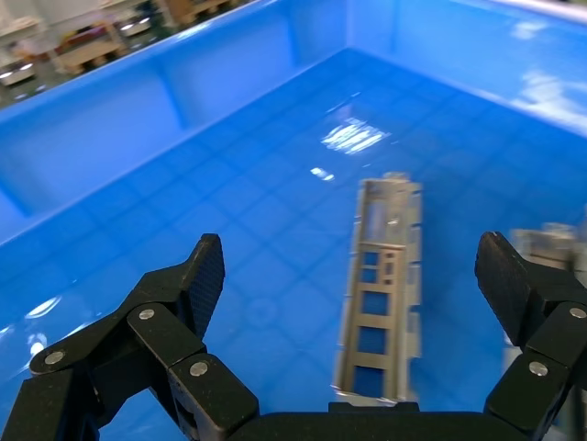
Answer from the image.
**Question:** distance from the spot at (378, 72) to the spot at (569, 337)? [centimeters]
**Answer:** It's about 26.8 centimeters.

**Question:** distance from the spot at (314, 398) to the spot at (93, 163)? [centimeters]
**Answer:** It's about 18.5 centimeters.

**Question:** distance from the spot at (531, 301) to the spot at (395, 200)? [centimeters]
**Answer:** It's about 10.6 centimeters.

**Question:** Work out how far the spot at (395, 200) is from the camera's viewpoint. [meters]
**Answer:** Roughly 0.212 meters.

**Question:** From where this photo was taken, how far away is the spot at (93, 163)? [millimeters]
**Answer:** It's 245 millimeters away.

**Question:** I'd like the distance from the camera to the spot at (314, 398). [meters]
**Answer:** I'd say 0.161 meters.

